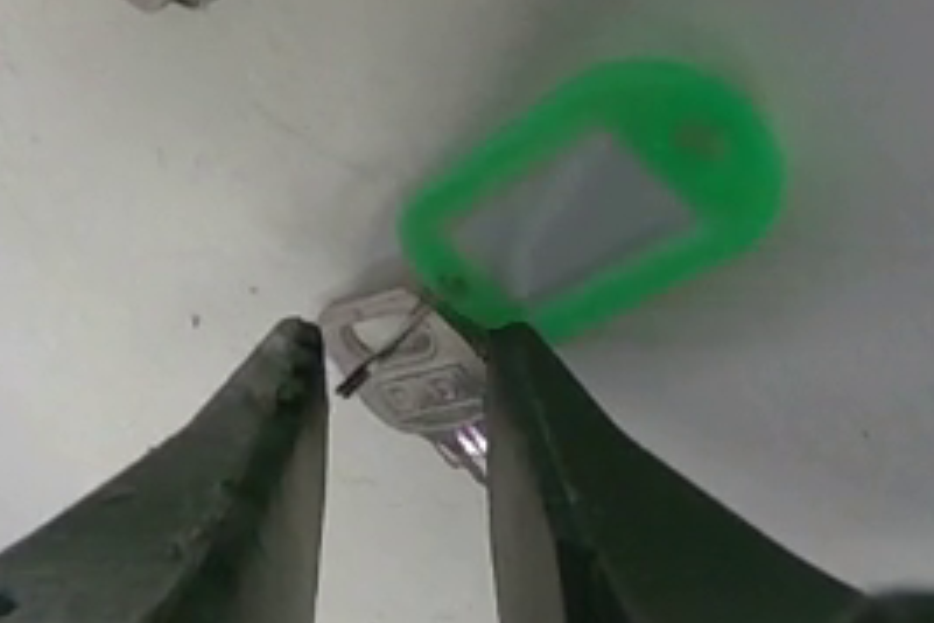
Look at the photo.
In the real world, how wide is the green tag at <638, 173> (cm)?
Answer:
Best guess: 2.3 centimetres.
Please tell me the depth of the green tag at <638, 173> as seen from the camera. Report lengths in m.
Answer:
0.128 metres or so.
